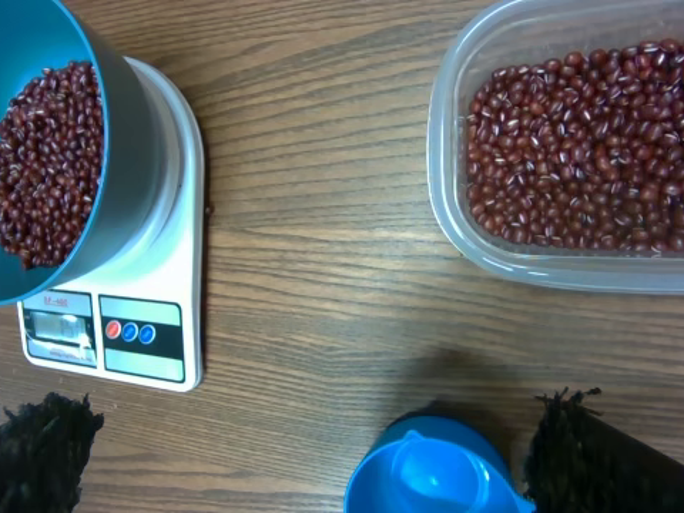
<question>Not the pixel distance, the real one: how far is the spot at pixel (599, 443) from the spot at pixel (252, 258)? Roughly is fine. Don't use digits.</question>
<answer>Twenty-five centimetres.</answer>
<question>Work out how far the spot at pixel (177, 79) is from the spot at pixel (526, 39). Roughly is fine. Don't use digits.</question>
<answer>Twenty-two centimetres.</answer>
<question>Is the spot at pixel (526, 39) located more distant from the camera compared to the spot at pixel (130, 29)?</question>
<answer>No.</answer>
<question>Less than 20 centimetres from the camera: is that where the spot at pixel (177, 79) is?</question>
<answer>No.</answer>
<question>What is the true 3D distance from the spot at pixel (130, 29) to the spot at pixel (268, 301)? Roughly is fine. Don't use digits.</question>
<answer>Twenty-two centimetres.</answer>
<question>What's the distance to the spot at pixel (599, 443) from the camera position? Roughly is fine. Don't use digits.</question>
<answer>Eight centimetres.</answer>
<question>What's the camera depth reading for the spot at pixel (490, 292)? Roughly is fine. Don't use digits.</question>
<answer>Twenty-six centimetres.</answer>
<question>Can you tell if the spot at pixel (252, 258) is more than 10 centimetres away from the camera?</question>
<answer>Yes.</answer>
